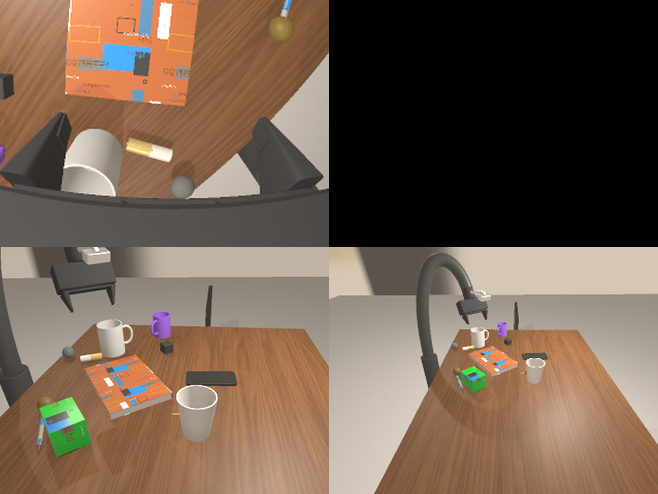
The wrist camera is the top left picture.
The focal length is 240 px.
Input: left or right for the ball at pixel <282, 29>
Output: right
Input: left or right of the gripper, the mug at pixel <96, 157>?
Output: left
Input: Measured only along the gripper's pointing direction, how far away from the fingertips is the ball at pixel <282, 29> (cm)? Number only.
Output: 19
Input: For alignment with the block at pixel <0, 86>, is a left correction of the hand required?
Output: yes
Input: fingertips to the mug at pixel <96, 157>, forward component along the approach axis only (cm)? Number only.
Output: 6
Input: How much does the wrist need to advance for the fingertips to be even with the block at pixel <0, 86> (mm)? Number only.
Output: 138
